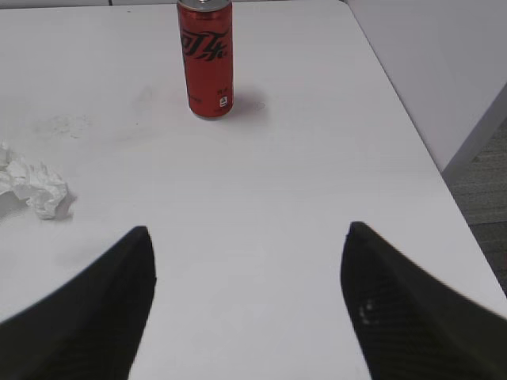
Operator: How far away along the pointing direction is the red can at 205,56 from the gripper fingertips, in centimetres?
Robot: 32.4 cm
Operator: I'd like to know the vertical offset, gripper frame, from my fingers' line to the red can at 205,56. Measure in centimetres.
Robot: 1.8 cm up
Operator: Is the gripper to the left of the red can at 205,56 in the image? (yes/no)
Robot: No
